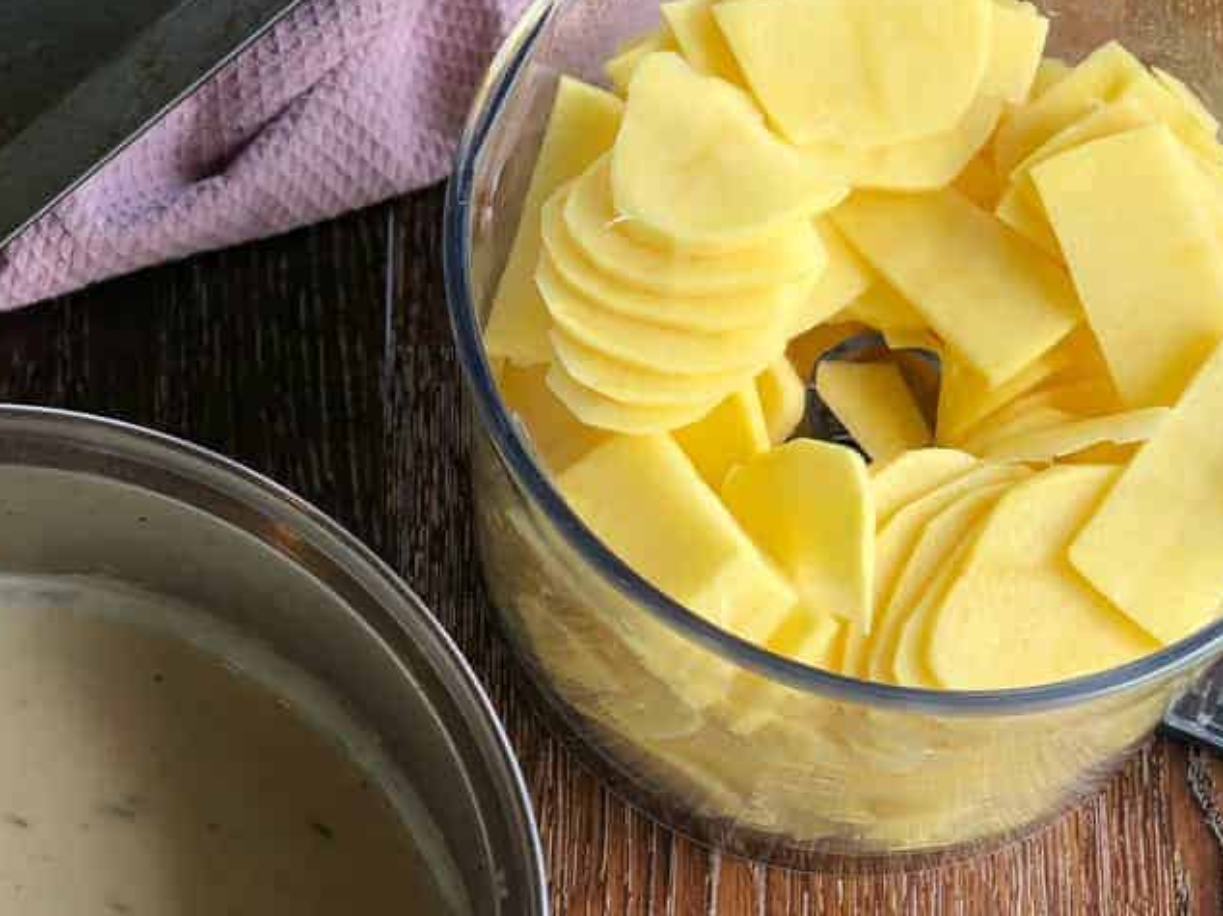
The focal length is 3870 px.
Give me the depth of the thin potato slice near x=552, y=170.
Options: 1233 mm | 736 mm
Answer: 736 mm
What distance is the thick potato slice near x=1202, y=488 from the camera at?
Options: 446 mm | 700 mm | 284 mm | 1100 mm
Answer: 700 mm
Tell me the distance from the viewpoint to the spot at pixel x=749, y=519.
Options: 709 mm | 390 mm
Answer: 709 mm
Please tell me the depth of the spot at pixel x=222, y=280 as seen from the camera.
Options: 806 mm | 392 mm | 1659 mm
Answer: 806 mm
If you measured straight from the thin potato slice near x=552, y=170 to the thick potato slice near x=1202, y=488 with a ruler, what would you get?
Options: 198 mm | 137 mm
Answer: 137 mm
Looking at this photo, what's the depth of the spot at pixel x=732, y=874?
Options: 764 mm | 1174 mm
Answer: 764 mm
